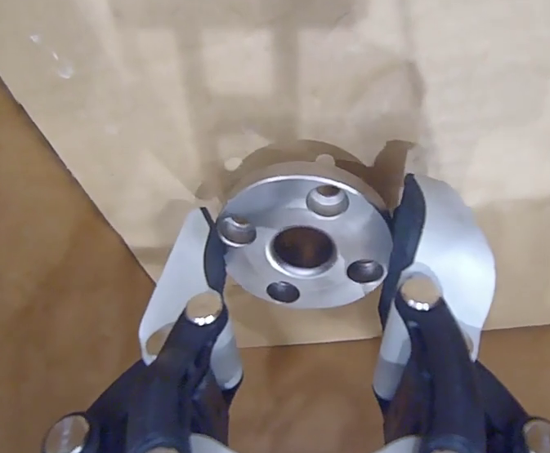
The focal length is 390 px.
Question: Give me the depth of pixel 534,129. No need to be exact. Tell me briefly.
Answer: The range from the camera to pixel 534,129 is 4 inches.

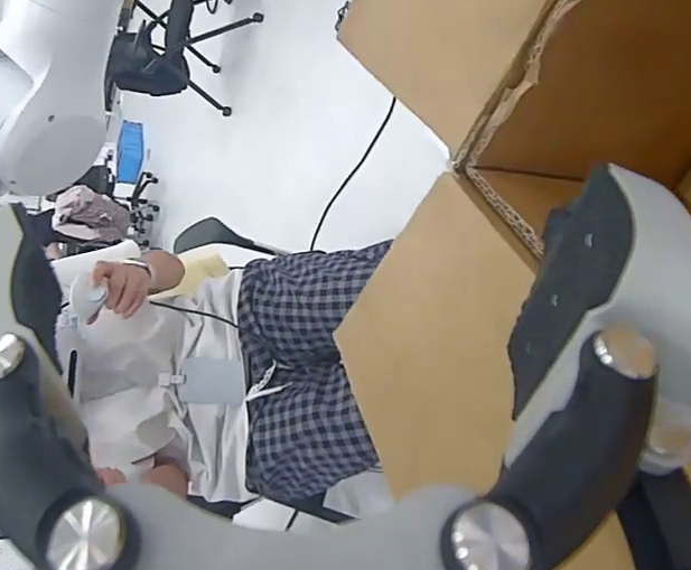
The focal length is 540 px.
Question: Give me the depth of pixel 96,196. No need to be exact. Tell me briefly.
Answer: The range from the camera to pixel 96,196 is 142 inches.

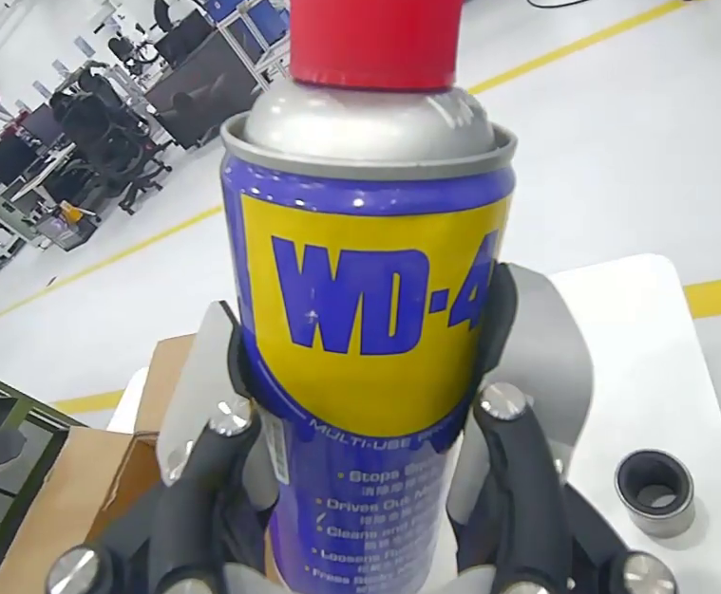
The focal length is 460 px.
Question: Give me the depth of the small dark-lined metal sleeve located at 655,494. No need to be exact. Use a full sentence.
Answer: The range from the camera to the small dark-lined metal sleeve located at 655,494 is 13 inches.

